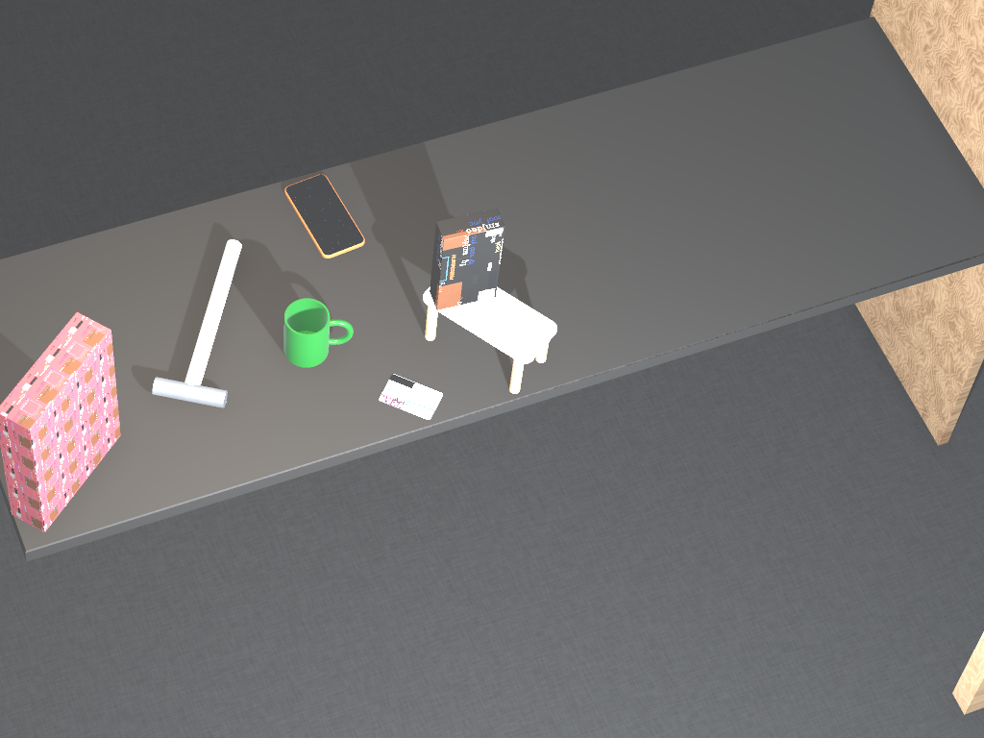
Depth-wise, which is further back, the box at (x=466, y=258) or the spot at (x=597, y=77)? When the box at (x=466, y=258) and the spot at (x=597, y=77) are compared by camera distance, the farther is the spot at (x=597, y=77).
At what distance from the camera does the spot at (x=149, y=168) appear (centimetres)? Looking through the camera, the spot at (x=149, y=168) is about 483 centimetres away.
Estimate depth: the card at (x=410, y=397). (in centimetres) Relative to the camera, the card at (x=410, y=397) sits at a depth of 386 centimetres.
Okay, the spot at (x=53, y=513) versus the spot at (x=968, y=528): which one's closer to the camera? Of the spot at (x=53, y=513) and the spot at (x=968, y=528), nearest the camera position is the spot at (x=53, y=513).
